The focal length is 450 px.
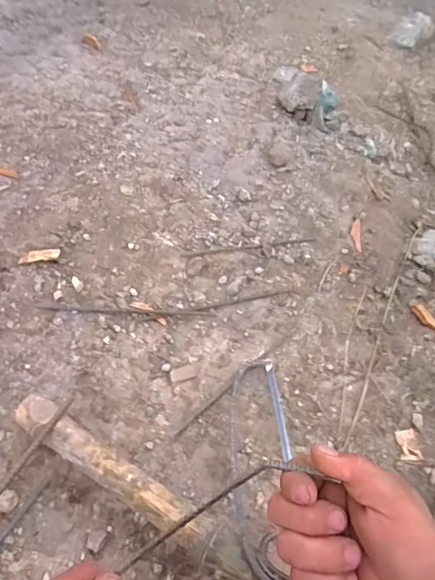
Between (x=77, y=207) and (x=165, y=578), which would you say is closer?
(x=165, y=578)

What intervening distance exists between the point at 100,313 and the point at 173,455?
27.7 cm

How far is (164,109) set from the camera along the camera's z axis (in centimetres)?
121.3

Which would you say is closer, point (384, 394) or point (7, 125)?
point (384, 394)

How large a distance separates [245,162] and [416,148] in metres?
0.58

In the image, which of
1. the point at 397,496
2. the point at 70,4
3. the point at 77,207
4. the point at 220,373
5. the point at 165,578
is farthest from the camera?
the point at 70,4

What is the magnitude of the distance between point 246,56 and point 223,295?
96.0cm

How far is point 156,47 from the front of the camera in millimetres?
1446

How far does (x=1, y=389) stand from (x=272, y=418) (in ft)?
1.41

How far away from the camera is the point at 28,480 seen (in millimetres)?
623

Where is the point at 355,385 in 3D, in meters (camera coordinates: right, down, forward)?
(0.246, 0.170, 0.792)

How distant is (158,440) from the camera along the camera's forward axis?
0.70 meters

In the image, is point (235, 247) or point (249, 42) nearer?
point (235, 247)

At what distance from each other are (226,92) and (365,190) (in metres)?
0.50

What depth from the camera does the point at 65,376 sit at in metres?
0.72

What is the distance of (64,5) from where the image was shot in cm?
158.4

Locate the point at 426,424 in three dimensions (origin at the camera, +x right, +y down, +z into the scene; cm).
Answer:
(36.2, 23.3, 77.2)

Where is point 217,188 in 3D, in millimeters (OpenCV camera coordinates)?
(-1, -240, 1051)

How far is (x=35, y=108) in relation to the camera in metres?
1.15

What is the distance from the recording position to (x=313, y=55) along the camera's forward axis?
150.8cm

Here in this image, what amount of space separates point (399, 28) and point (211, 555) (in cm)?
180.0

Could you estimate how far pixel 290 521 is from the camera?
0.28m

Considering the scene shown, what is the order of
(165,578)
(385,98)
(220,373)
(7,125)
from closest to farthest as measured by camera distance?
(165,578) < (220,373) < (7,125) < (385,98)
